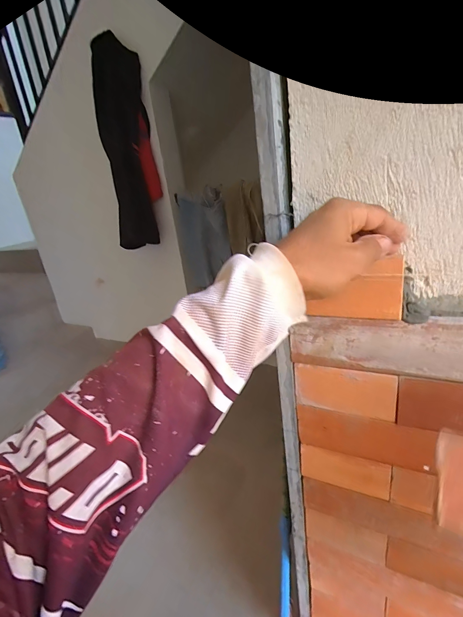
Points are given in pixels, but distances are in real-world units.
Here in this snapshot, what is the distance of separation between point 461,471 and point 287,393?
19.7cm

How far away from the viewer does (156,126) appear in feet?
4.65

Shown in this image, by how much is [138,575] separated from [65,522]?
0.85 metres

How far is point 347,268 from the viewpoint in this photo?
0.24 meters

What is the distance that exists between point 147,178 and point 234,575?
148.4 centimetres

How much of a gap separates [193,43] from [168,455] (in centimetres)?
178.2

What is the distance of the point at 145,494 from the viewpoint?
0.22 metres

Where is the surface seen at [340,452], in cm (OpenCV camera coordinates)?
(13.8, 18.2, 40.7)

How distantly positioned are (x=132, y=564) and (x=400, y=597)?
0.68 m

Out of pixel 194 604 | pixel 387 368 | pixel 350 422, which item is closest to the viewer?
pixel 387 368

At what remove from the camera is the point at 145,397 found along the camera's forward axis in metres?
0.23

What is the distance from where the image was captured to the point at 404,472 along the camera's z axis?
374 millimetres

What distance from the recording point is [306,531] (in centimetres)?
49.0

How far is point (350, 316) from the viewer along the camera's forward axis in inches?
13.08

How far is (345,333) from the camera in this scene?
1.121 ft

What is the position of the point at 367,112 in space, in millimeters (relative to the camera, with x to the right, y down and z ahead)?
(118, -170, 280)

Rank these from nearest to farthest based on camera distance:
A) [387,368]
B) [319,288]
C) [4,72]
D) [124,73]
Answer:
[319,288] → [387,368] → [124,73] → [4,72]

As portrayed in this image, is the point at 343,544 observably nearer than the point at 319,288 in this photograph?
No

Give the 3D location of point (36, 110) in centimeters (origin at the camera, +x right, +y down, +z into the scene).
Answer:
(-105.8, -107.5, 174.4)

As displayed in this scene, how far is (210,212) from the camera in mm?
1440

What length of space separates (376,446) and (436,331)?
165 mm

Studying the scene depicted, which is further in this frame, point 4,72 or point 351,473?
point 4,72

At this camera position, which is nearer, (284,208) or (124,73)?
(284,208)
